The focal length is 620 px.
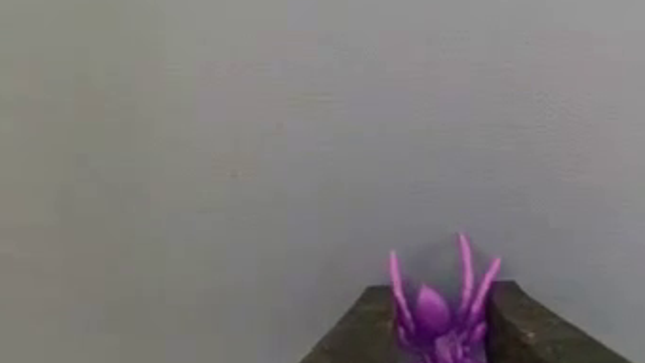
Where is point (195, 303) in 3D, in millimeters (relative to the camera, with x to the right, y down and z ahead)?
(-21, 20, 104)

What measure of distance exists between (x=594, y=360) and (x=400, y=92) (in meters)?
0.049

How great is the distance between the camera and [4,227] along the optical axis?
106 millimetres

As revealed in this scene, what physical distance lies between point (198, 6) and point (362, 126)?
3.2cm

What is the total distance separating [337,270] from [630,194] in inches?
1.93

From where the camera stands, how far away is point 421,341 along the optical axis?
0.097 meters

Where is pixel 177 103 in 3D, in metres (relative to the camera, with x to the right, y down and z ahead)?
(-0.023, -0.012, 0.102)

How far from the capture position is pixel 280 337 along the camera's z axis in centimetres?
10.3

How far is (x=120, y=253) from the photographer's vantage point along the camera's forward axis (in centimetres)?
10.5

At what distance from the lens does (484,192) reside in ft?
0.322

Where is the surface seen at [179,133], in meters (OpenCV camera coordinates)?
(-0.023, -0.008, 0.103)

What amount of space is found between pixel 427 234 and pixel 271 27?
0.135 ft

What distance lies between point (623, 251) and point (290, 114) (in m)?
0.058

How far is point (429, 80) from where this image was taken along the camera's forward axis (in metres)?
0.098

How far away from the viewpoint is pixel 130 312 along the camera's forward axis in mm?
105

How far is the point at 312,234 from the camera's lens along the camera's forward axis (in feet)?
0.332

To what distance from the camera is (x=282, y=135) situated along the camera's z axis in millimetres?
101

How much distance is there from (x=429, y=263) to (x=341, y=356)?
0.097ft
